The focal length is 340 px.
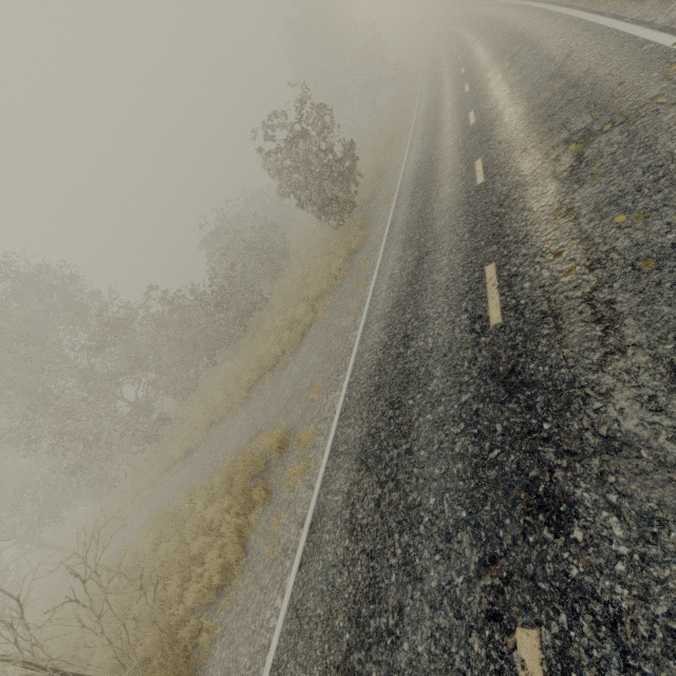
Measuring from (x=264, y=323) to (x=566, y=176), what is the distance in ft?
48.4

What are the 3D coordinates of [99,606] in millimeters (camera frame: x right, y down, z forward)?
(-7889, 8904, 11195)

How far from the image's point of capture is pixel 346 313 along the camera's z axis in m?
10.7

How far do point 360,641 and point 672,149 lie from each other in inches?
284

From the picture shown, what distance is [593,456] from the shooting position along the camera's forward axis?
9.93 ft

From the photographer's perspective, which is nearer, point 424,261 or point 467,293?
point 467,293

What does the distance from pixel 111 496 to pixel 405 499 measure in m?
28.1

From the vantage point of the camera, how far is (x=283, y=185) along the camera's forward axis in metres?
15.4

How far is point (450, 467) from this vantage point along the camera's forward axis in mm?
4086

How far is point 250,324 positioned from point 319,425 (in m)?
15.8

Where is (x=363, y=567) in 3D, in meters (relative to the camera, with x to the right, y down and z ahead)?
(0.32, 2.86, 4.21)

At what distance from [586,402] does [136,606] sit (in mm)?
11571

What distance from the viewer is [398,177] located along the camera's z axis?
16094 mm

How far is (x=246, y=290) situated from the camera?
20.6 metres

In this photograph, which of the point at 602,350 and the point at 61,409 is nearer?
the point at 602,350

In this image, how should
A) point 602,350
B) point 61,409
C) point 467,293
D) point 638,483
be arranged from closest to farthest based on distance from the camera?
point 638,483
point 602,350
point 467,293
point 61,409

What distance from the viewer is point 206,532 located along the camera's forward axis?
8859 mm

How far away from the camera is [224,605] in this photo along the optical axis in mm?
6332

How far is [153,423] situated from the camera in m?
18.1

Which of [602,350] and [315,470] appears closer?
[602,350]

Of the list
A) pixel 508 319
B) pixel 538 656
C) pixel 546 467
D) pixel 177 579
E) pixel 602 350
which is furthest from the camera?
pixel 177 579

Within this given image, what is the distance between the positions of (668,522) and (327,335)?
29.2 feet

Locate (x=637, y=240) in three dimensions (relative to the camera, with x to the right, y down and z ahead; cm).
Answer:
(357, -116, 403)
